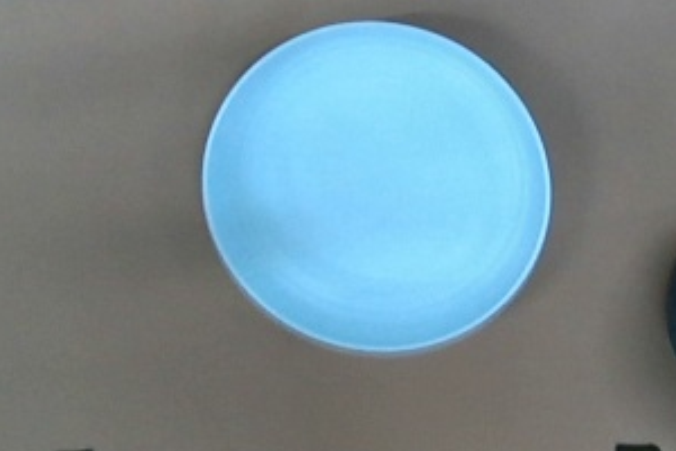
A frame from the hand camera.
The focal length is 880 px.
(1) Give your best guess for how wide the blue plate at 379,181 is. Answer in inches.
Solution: Around 7.8 inches.
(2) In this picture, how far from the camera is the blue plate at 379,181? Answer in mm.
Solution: Around 520 millimeters.
